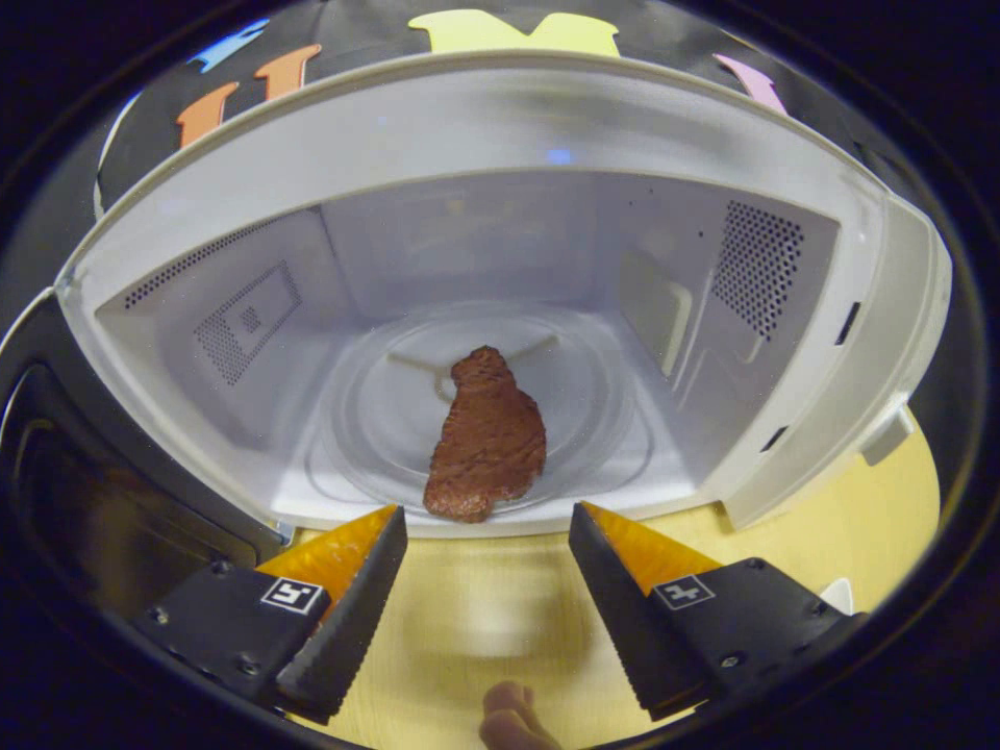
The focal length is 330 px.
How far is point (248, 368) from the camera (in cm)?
20.0
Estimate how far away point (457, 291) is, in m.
0.373
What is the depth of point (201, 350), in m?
0.151
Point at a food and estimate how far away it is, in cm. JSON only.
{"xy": [485, 470], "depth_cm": 20.9}
